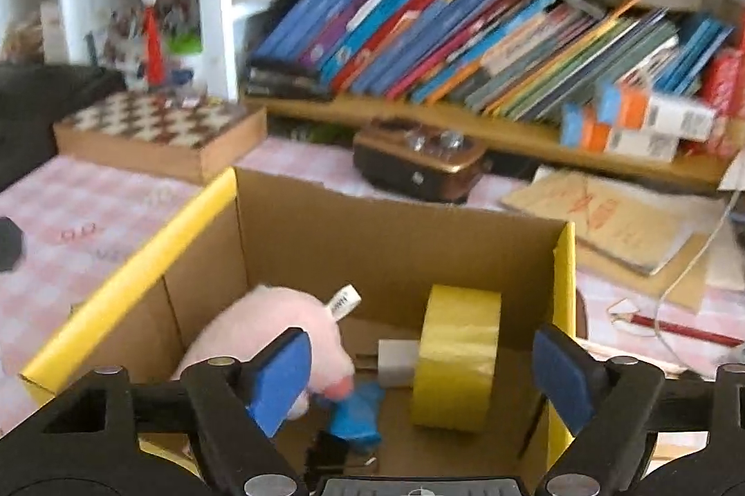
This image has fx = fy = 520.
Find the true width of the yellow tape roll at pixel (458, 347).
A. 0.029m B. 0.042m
B

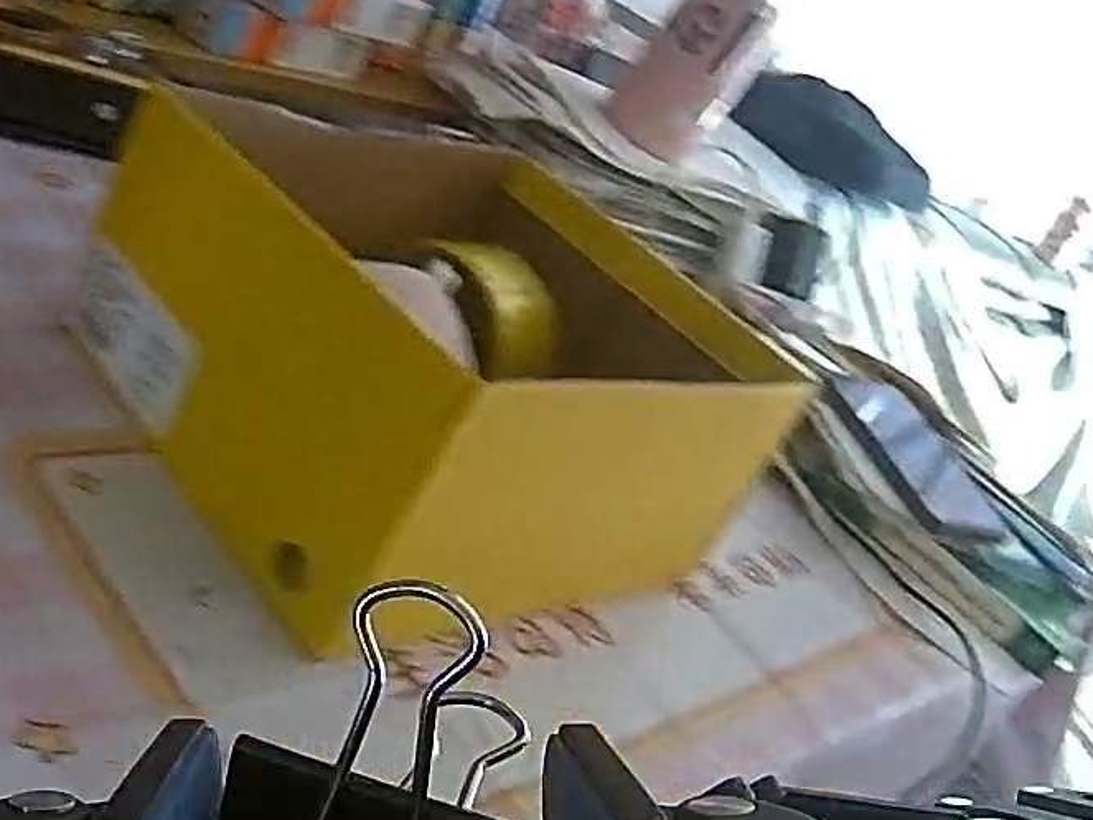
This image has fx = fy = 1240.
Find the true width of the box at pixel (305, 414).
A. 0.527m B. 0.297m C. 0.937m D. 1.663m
B

